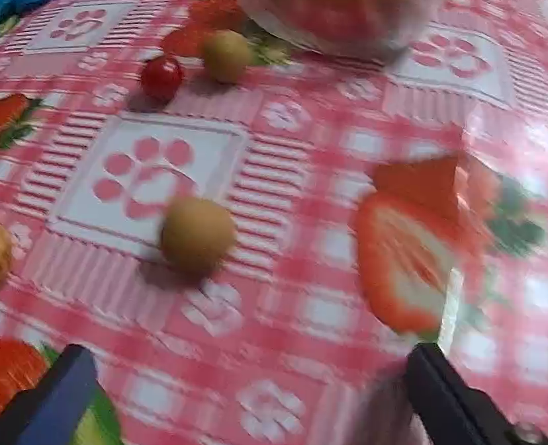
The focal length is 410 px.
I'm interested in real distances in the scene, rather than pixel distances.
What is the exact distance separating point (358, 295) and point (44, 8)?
0.35 metres

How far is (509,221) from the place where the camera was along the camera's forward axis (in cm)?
14.6

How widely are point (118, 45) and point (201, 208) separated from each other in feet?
0.53

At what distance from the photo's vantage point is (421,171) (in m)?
0.16

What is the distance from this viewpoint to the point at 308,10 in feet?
0.55

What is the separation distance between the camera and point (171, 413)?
11.6cm

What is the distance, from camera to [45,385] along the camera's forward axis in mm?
83

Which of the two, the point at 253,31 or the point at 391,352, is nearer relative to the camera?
the point at 391,352

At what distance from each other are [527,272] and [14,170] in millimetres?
238

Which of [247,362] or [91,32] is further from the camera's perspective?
[91,32]

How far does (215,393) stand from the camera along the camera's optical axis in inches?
4.70

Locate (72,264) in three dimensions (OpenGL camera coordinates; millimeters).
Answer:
(-79, -16, -146)

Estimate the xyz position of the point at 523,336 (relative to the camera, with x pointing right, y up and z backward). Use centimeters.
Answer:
(9.0, -3.9, -12.1)

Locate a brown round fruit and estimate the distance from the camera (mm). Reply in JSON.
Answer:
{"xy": [197, 235], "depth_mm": 127}

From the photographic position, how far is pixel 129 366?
0.12 m

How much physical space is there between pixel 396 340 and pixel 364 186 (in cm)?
6.2

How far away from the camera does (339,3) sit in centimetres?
15.8

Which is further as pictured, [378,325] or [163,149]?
[163,149]
